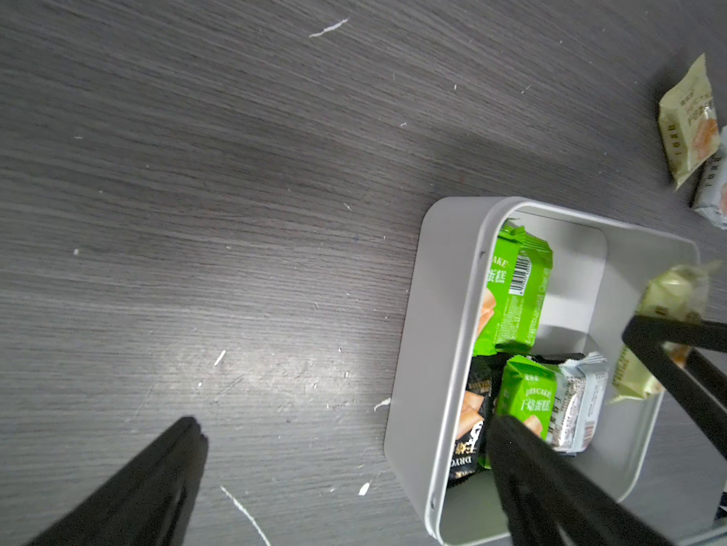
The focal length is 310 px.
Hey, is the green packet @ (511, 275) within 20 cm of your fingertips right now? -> Yes
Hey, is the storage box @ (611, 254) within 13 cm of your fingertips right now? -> No
